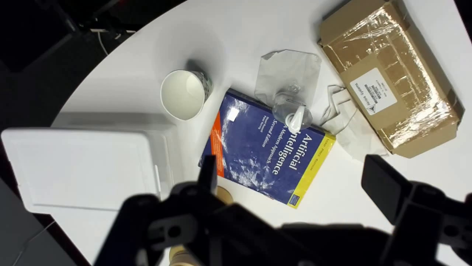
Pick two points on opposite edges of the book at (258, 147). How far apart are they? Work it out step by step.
Real size: about 23.8 cm
Edge pixels: (212, 127), (316, 173)
Apparent size = sqrt((316 - 212)^2 + (173 - 127)^2) = 114 px
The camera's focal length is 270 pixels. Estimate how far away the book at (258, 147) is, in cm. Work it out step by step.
Distance from the camera = focal length * real size / apparent size = 270 * 23.8 / 114 = 56.4 cm
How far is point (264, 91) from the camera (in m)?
0.583
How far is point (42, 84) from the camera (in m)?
1.575
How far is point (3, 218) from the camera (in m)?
1.690
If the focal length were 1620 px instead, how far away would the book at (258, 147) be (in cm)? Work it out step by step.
Distance from the camera = focal length * real size / apparent size = 1620 * 23.8 / 114 = 338.2 cm
